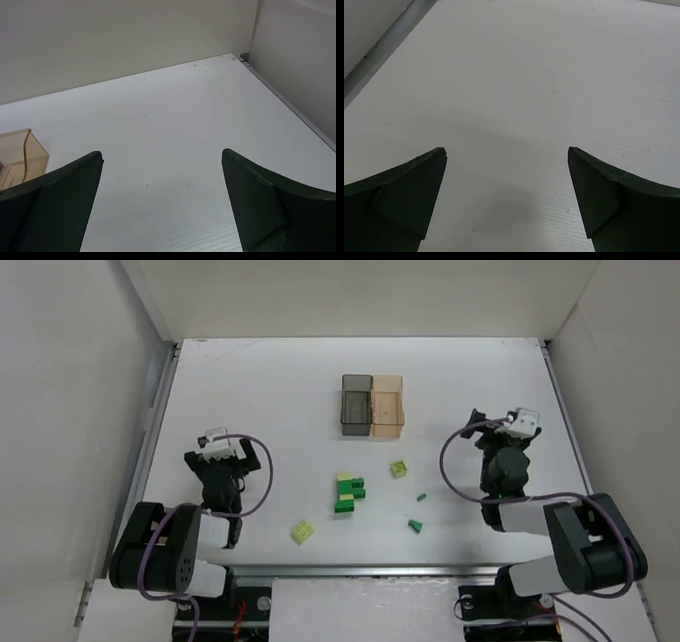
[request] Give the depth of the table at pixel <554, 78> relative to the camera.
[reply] In this image, the depth of the table at pixel <554, 78> is roughly 28.5 cm.
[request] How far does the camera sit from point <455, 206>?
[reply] The distance from the camera to point <455, 206> is 19.4 cm.
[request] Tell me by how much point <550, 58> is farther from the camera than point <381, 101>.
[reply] From the camera, point <550, 58> is more distant than point <381, 101> by 5.1 cm.
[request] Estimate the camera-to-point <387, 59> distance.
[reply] The camera is separated from point <387, 59> by 29.7 cm.
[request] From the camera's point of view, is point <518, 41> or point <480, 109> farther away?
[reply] Looking at point <480, 109> and point <518, 41>, the one further back is point <518, 41>.
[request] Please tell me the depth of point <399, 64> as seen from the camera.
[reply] The estimated depth of point <399, 64> from the camera is 29.0 cm.
